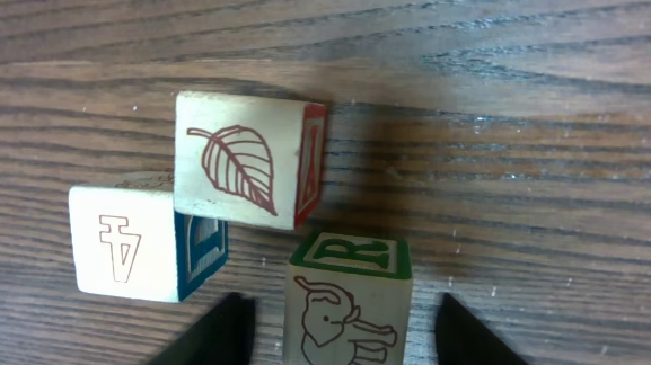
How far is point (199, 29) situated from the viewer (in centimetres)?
11.2

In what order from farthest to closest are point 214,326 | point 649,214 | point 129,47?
point 129,47
point 649,214
point 214,326

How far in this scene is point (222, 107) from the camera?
8.2cm

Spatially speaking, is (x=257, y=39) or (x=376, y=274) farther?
(x=257, y=39)

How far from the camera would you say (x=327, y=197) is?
4.44 inches

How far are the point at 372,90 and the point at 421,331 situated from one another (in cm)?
7.6

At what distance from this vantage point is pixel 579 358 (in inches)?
4.20

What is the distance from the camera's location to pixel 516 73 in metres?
0.097

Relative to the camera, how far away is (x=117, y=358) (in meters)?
0.139

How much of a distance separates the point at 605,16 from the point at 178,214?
11.9 cm

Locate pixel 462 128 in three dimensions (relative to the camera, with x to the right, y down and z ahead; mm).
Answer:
(38, -15, 102)

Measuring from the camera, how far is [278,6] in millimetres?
106

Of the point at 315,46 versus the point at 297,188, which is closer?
the point at 297,188

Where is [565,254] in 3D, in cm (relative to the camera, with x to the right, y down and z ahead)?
(6.9, 2.0, 10.2)

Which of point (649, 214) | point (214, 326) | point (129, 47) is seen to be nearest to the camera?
point (214, 326)

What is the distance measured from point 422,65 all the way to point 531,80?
2.9 cm

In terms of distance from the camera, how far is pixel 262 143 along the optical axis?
8.2 centimetres

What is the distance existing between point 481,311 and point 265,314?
6.9 centimetres

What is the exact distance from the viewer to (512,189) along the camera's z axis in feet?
0.336

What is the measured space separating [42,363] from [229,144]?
0.138m

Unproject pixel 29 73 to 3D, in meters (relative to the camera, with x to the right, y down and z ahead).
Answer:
(-0.100, -0.037, 0.125)

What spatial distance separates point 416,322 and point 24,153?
14.7 centimetres

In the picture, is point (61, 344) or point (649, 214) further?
point (61, 344)
